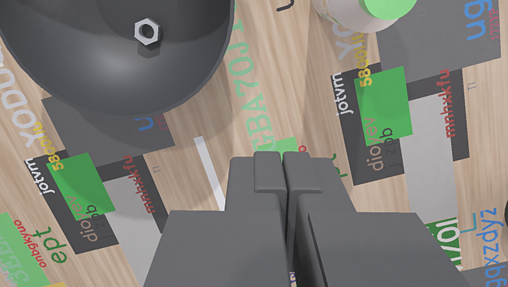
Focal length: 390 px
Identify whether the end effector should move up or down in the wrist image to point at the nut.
up
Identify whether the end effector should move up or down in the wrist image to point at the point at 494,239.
down
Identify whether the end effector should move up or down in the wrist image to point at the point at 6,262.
down
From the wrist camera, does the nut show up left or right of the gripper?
left
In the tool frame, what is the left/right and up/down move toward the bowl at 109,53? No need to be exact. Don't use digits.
left: five inches, up: zero inches
